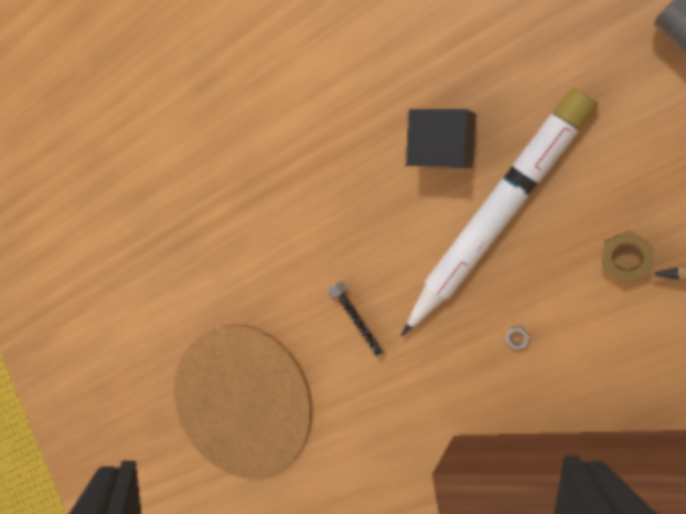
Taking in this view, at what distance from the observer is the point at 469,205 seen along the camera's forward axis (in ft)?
1.145

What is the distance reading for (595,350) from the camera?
338mm

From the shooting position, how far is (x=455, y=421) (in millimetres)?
364

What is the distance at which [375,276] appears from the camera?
0.369 meters

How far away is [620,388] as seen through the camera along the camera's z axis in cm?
33.7

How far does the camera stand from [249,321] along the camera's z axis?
39.8 centimetres
